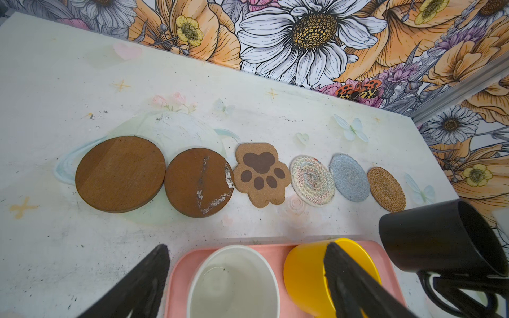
Which way must you shift to be aligned with the yellow mug at (305,269): left or right? Return JSON.
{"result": "right"}
What's the image-vertical offset of the tray at (181,264) from the gripper's line in the wrist camera? Answer in m. Return JSON. Count down as positive.
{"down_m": 0.139}
Which way should the end effector shift to line up with the black mug at (435,236), left or right? Return JSON.
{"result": "right"}
To grab the blue coaster at (349,177), do I steer left or right? Return JSON.
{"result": "right"}
Camera view: the white mug at (234,281) left or right of the gripper? Return JSON.
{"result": "left"}
What is the distance between the camera and the tray at (181,264)? Answer in m. Return JSON.
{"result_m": 0.234}
